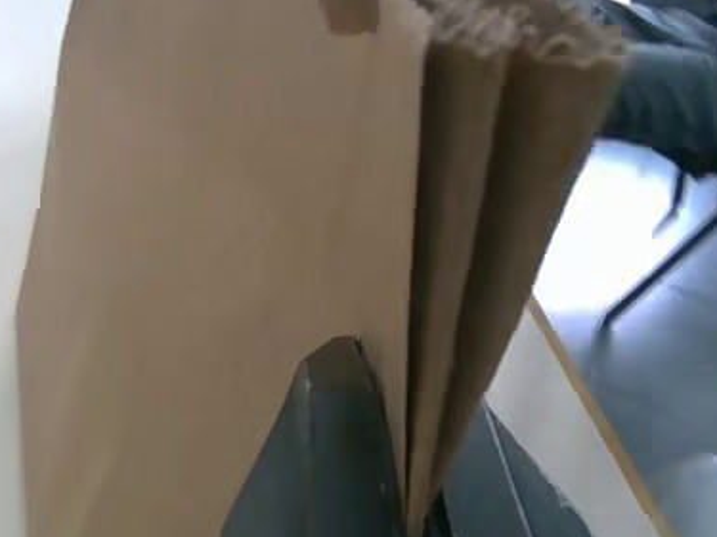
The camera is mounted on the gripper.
<question>Who is nearer to the camera, the spot at column 308, row 333 or the spot at column 417, row 453?</question>
<answer>the spot at column 417, row 453</answer>
<question>distance from camera to the spot at column 249, row 220 in metres?</question>
<answer>0.110 metres</answer>
<question>Please identify which of the spot at column 488, row 354 and the spot at column 304, row 264 is nearest the camera.</question>
<answer>the spot at column 488, row 354</answer>
<question>Give me the depth of the spot at column 270, row 299. Use metres.</question>
<answer>0.103 metres</answer>
<question>What's the distance from my viewpoint to the spot at column 396, row 381 in metres?</question>
<answer>0.071 metres</answer>
<question>How far is the spot at column 417, row 453 to the spot at column 270, row 299 in metres?</question>
<answer>0.041 metres</answer>
<question>How far apart, point to point, are the spot at column 488, row 354 and the spot at column 304, row 264 in metres?</question>
<answer>0.037 metres</answer>
